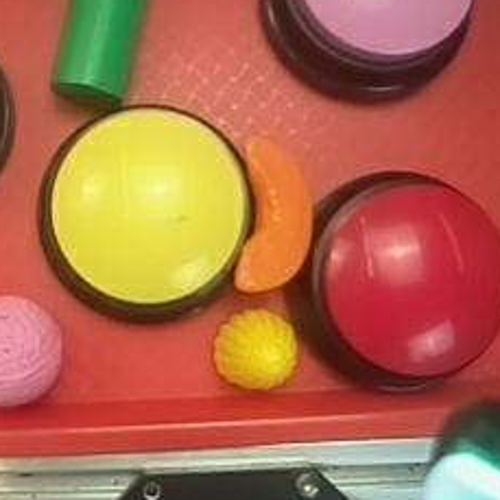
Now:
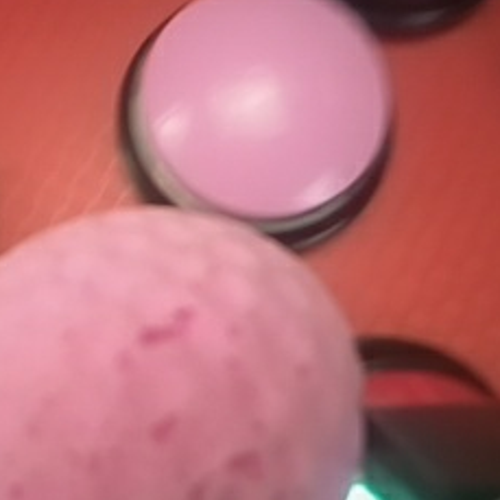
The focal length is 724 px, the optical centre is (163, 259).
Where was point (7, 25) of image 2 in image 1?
out of view
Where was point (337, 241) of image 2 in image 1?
[408, 97]
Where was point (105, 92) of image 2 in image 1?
out of view
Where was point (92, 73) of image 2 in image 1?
out of view
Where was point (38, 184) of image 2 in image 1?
[189, 3]
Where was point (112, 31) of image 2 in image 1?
out of view
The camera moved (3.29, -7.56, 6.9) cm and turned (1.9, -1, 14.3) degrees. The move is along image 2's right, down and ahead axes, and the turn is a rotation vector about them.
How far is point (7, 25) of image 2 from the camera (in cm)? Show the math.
Match in image 1: out of view, so can't triangulate
Depth by eye ≈ 25.2 cm
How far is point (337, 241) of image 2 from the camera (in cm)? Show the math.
Match in image 1: (408, 97)
Lens distortion: small
Corrected for the turn = (408, 97) rotated by (-1.9, 1, -14.3) degrees = (375, 64)
Shift in y = 64 - 241 = -177 px
Pixels from centre = 64 - 259 = -195 px
Depth = (focal length * move down - pixels from centre * move ahead) / shift = (724 * (-7.56) - (-195) * 6.9) / (-177) = (-5473.44 - (-1345.5)) / (-177) = -4127.94 / (-177) = 23.3 cm
